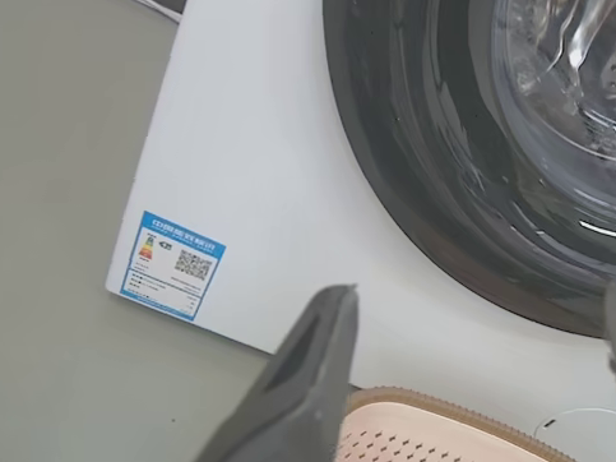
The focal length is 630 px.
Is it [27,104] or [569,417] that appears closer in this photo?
[569,417]

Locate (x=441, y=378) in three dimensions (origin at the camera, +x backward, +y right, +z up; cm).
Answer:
(-57.1, 12.1, -13.8)

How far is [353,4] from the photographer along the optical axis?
1.157 ft

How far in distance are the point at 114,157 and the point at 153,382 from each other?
27.5 centimetres

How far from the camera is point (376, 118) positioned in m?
0.398

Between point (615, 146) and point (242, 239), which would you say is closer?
point (615, 146)

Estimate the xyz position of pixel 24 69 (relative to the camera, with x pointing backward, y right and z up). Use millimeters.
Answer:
(-795, -309, 183)

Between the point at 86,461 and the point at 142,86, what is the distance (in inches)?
18.86

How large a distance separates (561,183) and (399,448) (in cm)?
25.2

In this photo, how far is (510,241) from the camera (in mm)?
430

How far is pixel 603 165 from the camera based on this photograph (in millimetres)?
417

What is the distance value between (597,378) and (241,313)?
0.323 meters

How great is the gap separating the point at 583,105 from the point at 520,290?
5.76 inches

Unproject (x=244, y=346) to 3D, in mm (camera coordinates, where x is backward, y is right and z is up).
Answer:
(-624, -57, -108)

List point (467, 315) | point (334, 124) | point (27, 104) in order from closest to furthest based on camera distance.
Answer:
point (334, 124) < point (467, 315) < point (27, 104)

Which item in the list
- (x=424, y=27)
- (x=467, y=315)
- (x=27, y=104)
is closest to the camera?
(x=424, y=27)

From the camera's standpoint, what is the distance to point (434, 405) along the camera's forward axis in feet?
1.565

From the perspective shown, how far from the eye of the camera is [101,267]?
640 mm

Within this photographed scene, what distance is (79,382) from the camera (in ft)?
1.835

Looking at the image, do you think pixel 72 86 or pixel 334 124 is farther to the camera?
pixel 72 86

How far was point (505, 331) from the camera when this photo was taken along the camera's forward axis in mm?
512

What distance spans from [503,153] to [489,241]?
2.61 inches

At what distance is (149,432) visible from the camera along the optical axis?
0.548 m
